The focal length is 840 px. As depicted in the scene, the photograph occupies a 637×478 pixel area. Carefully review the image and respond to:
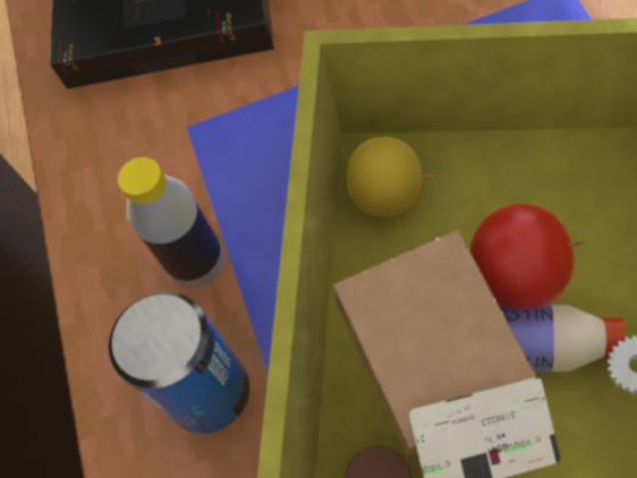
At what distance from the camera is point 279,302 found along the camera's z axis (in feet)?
1.758

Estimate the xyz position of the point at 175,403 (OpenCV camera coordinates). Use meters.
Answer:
(-0.095, 0.109, 0.557)

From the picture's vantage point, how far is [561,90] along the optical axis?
2.139ft

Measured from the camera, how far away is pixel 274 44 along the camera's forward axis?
0.794m

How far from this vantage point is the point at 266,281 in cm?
67.9

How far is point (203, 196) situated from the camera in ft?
2.390

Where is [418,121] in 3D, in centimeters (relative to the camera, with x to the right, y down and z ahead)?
(8.4, -9.8, 70.5)

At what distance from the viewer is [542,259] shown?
0.542 m

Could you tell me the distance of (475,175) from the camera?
27.18 inches

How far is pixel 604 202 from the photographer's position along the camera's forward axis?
0.660m

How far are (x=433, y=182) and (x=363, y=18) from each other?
19.5 cm

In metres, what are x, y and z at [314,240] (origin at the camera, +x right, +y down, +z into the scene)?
(-0.003, 0.001, 0.600)

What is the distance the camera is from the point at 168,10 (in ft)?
2.570
